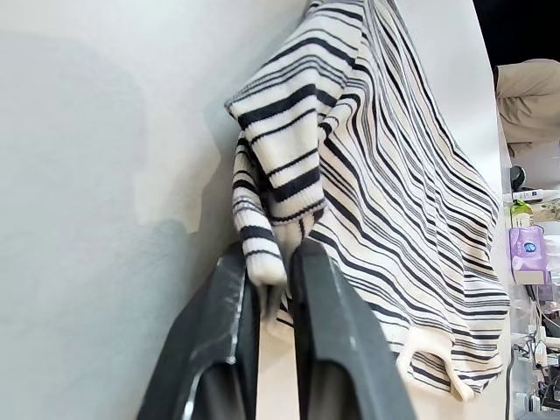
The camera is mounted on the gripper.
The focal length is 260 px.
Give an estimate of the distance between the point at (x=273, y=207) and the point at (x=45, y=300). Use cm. Roughly 6.3cm
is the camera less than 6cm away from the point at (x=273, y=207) Nope
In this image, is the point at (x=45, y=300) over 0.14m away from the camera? Nope
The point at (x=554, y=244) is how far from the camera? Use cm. Roughly 67.7cm
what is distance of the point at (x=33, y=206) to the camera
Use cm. Roughly 6.4cm
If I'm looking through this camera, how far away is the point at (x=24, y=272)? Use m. Roughly 0.062m
